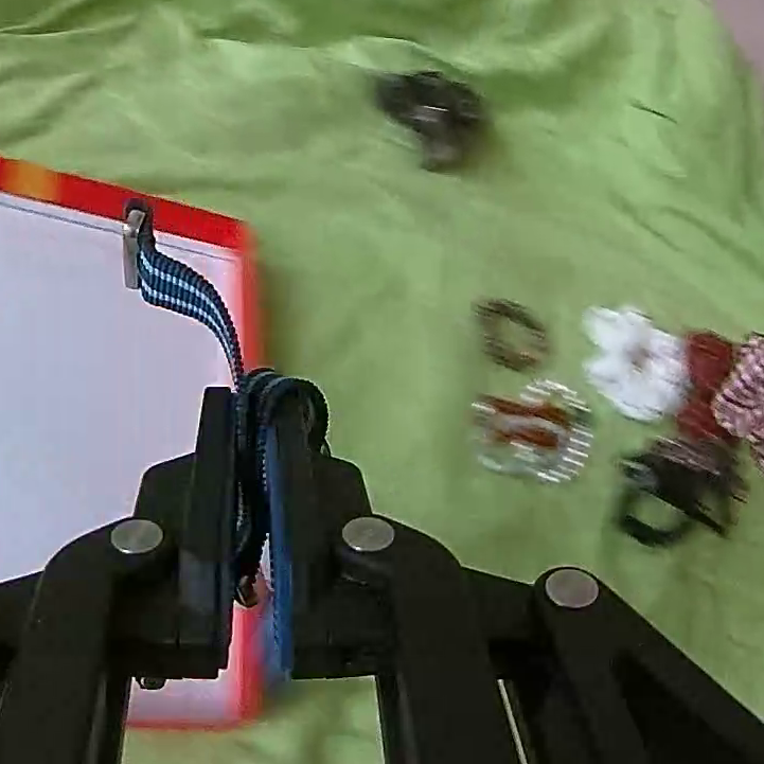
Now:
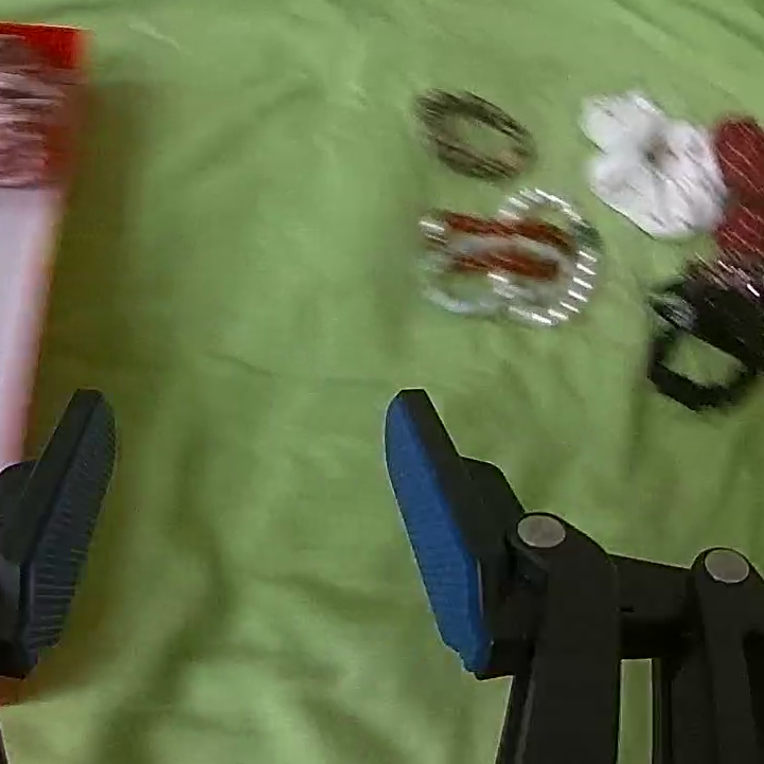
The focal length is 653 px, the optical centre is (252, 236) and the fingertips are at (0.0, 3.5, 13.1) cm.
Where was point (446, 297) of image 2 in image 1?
[486, 459]
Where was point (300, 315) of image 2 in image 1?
[395, 469]
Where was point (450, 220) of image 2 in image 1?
[493, 403]
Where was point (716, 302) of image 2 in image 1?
[668, 469]
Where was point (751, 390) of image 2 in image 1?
[688, 533]
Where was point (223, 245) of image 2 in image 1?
[344, 415]
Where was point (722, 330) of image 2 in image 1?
[671, 489]
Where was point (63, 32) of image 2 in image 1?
[226, 222]
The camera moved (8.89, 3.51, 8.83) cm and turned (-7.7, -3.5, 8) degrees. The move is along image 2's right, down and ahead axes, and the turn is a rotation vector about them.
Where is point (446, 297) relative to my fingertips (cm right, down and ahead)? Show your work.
In image 1: (486, 459)
Lens distortion: too large to triangulate
Depth ≈ 24.8 cm
Right of the camera ≈ 7.6 cm
Down from the camera ≈ 2.4 cm
From the fingertips = (right, down, depth) − fingertips = (7.6, 2.4, 24.8) − (0.0, 3.5, 13.1) = (7.6, -1.1, 11.7) cm
Between the fingers? no
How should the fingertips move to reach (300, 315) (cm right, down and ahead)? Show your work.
In image 1: (395, 469)
Lens distortion: too large to triangulate
Depth ≈ 23.0 cm
Right of the camera = (x − centre x) × depth ÷ focal length = (300 − 252) × 23.0 ÷ 653 = 1.7 cm
Down from the camera = (y − centre y) × depth ÷ focal length = (315 − 236) × 23.0 ÷ 653 = 2.8 cm
From the fingertips = (right, down, depth) − fingertips = (1.7, 2.8, 23.0) − (0.0, 3.5, 13.1) = (1.7, -0.7, 9.9) cm
Between the fingers? no
